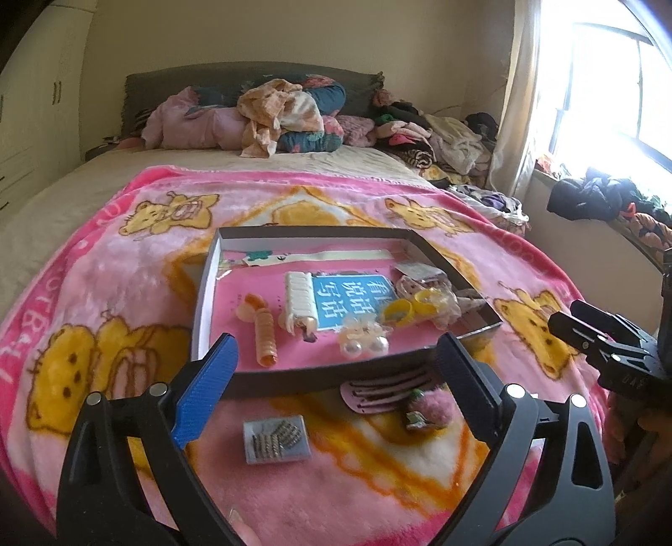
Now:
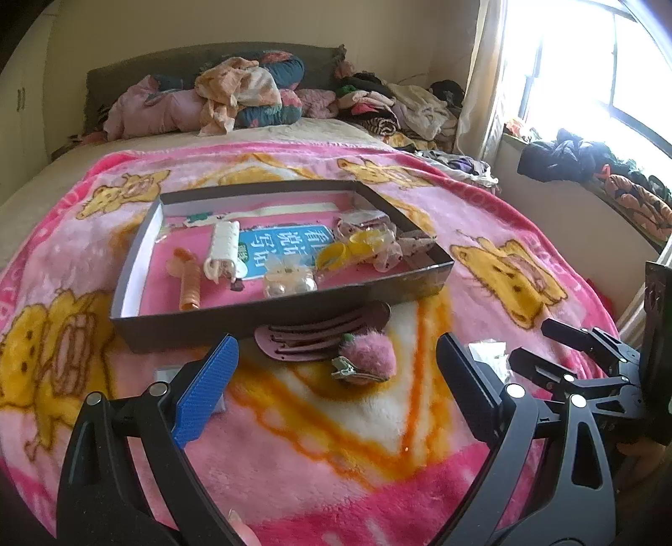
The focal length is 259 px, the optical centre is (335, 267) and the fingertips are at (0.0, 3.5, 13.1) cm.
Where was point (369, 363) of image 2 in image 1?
[437, 416]
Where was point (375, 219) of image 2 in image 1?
[434, 276]
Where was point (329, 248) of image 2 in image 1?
[394, 304]
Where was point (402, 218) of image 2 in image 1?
[456, 275]
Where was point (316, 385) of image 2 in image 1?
[386, 432]
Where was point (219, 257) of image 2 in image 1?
[301, 313]
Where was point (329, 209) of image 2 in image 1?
[385, 258]
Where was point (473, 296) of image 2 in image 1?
[513, 351]
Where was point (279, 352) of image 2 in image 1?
[360, 406]
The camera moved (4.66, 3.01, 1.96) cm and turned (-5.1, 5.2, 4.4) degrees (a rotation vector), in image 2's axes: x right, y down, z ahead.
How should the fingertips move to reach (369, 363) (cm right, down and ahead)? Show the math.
Same point in image 1: (437, 416)
Lens distortion: too large to triangulate
Depth ≈ 15.5 cm
Right of the camera ≈ 2.2 cm
Down from the camera ≈ 6.1 cm
From the fingertips = (right, down, depth) − fingertips = (2.2, 6.1, 15.5) − (0.0, 3.5, 13.1) = (2.2, 2.6, 2.4) cm
Between the fingers? no
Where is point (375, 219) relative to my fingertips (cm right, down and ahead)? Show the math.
Same point in image 1: (434, 276)
Lens distortion: too large to triangulate
Depth ≈ 28.9 cm
Right of the camera = (x − centre x) × depth ÷ focal length = (375 − 335) × 28.9 ÷ 259 = 4.5 cm
Down from the camera = (y − centre y) × depth ÷ focal length = (219 − 267) × 28.9 ÷ 259 = -5.4 cm
From the fingertips = (right, down, depth) − fingertips = (4.5, -5.4, 28.9) − (0.0, 3.5, 13.1) = (4.5, -8.9, 15.8) cm
Between the fingers? no
